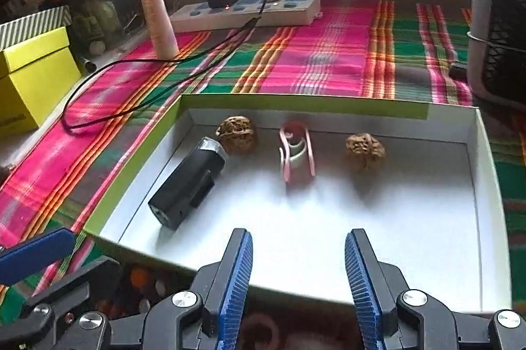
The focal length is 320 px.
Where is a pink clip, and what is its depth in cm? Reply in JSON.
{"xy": [296, 145], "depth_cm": 22.3}
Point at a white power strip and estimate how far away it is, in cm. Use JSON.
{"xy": [296, 9], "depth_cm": 40.6}
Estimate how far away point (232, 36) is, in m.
0.41
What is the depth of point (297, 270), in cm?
17.4
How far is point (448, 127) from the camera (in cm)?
21.6
